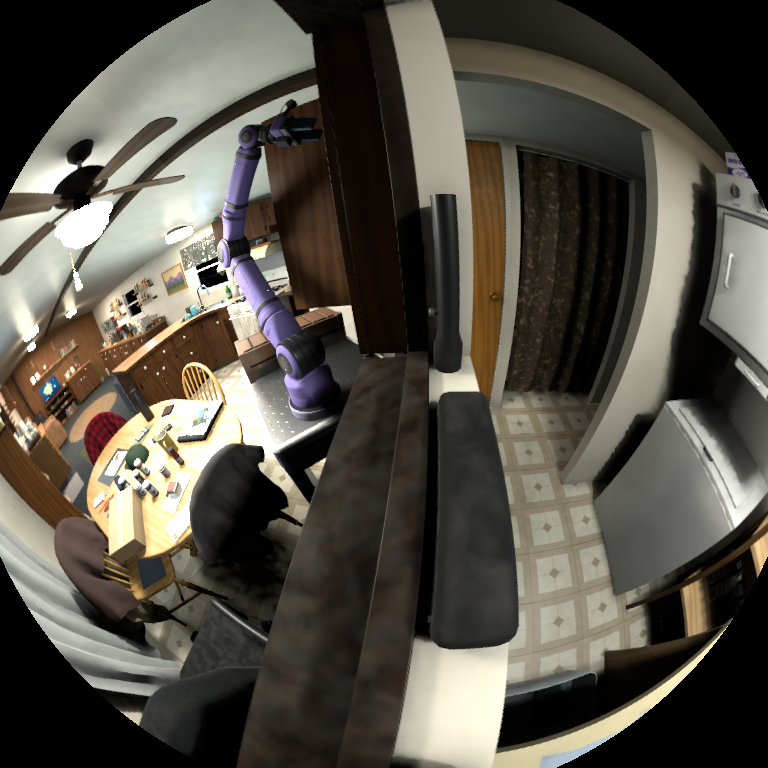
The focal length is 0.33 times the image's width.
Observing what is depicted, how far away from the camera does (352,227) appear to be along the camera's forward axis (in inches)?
15.43

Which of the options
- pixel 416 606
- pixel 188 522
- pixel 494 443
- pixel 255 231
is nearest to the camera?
pixel 416 606

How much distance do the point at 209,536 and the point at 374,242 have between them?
0.969 meters

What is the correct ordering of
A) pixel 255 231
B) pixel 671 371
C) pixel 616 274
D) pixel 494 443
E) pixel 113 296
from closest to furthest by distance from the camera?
pixel 494 443 < pixel 671 371 < pixel 616 274 < pixel 255 231 < pixel 113 296

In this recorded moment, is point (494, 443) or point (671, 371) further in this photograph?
point (671, 371)

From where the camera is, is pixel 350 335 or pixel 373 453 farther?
pixel 350 335

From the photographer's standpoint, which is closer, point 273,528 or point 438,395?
point 438,395

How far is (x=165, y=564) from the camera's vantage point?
0.706 meters

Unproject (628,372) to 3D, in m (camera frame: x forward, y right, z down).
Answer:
(0.794, 1.145, -0.054)

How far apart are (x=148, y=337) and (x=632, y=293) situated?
266.15 inches

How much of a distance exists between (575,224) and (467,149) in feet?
2.795

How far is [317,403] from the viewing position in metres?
0.776

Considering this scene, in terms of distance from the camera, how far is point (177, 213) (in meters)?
1.678

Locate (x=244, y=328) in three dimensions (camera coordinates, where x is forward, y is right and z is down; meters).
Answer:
(2.799, -1.748, -0.695)

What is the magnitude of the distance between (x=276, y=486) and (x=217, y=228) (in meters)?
3.269

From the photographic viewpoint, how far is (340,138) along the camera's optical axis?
0.287m

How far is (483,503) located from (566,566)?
154.2 cm

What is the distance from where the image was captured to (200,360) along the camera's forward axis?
2.901 m

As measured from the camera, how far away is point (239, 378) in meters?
3.015

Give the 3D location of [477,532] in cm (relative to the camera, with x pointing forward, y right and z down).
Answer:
(15.1, 6.7, 10.6)

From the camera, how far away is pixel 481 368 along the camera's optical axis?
1876mm

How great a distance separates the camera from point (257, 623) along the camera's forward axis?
0.836 metres

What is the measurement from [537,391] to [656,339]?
1.530 meters
